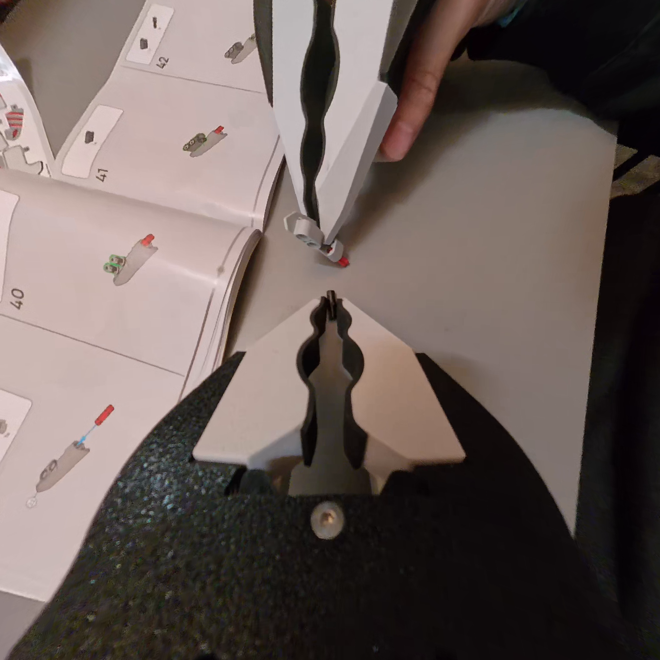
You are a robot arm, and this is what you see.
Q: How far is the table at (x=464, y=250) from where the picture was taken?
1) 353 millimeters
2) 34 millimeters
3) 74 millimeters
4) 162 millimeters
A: 4)
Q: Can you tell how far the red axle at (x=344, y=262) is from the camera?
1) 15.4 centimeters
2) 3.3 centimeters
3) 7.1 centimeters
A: 1)
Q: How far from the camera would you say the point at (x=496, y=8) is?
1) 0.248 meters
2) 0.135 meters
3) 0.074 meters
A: 2)
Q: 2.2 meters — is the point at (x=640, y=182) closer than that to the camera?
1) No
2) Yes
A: 2)
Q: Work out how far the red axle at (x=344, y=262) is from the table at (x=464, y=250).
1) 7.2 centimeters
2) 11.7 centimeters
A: 1)
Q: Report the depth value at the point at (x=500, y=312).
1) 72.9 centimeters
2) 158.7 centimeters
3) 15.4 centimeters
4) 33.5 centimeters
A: 3)
